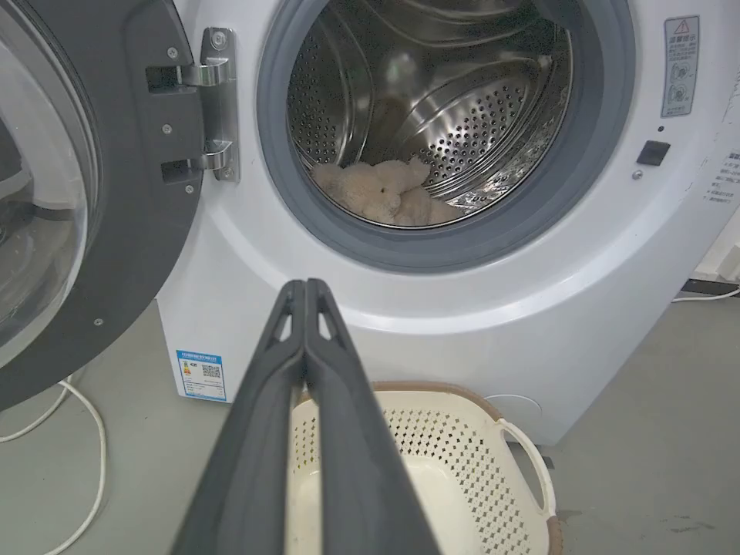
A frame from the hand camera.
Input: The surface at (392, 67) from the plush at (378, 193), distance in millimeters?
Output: Approx. 277 mm
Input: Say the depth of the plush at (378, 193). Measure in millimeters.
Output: Approx. 566 mm
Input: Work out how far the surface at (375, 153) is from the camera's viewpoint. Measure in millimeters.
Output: Approx. 750 mm
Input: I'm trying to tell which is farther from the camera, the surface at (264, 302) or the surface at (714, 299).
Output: The surface at (714, 299)
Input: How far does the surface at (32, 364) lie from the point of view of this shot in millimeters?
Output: Approx. 291 mm
